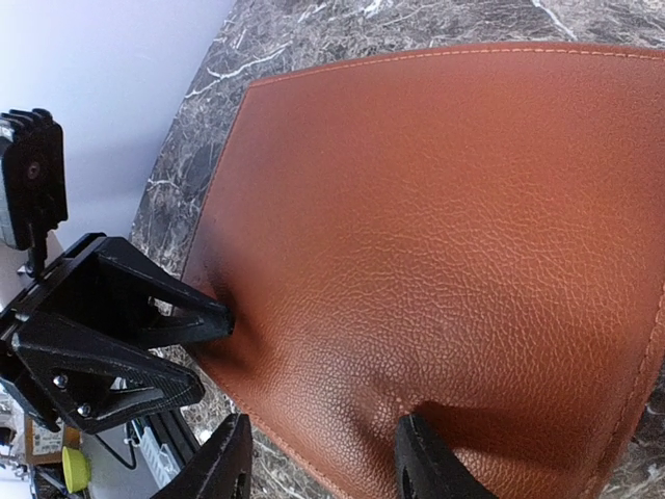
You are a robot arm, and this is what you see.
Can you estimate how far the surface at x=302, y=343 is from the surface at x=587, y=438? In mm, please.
About 99 mm
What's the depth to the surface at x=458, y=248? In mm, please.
About 96 mm
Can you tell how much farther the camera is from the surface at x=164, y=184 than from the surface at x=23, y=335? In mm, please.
About 406 mm
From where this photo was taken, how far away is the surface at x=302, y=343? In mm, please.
About 129 mm
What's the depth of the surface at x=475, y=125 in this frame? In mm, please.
About 100 mm
